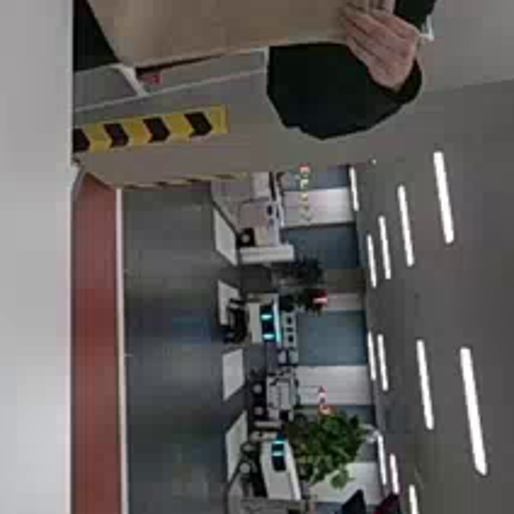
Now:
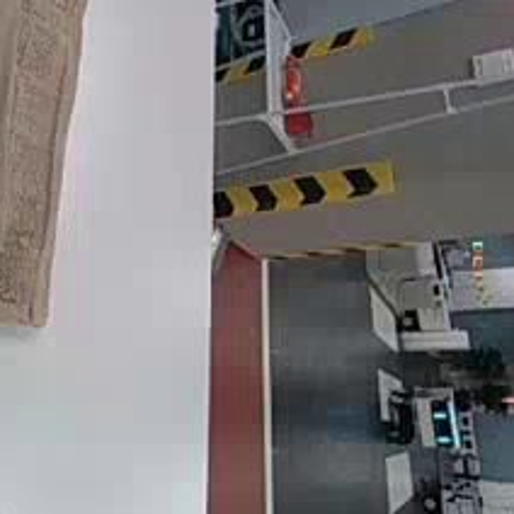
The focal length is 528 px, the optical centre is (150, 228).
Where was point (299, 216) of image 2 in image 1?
[148, 152]
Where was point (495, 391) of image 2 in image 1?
[313, 293]
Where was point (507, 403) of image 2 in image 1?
[319, 303]
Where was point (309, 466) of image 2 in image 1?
[157, 366]
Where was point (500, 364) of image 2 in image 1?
[318, 270]
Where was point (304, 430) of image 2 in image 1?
[153, 336]
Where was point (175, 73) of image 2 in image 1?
[47, 98]
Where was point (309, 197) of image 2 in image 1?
[156, 136]
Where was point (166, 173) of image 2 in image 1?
[43, 170]
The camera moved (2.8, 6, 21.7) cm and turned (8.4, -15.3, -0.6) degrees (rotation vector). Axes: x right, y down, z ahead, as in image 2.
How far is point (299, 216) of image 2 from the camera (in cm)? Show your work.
In image 1: (148, 152)
Lens distortion: small
Without the rotation = (148, 152) rotated by (-8.4, 15.3, 0.6) degrees = (292, 230)
Shift in y = 230 - 216 = 14 px
Pixels from centre = 230 - 228 = 2 px
Depth = (focal length · move down - pixels from centre · move ahead) / shift = (528 · 6 - 2 · 21.7) / 14 = (3168 - 43.4) / 14 = 3124.6 / 14 = 223.2 cm
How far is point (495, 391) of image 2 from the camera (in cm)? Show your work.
In image 1: (313, 293)
Lens distortion: small
Without the rotation = (313, 293) rotated by (-8.4, 15.3, 0.6) degrees = (494, 391)
Shift in x = 494 - 495 = -1 px, too small to triangulate
Depth by eye ≈ 1102.4 cm
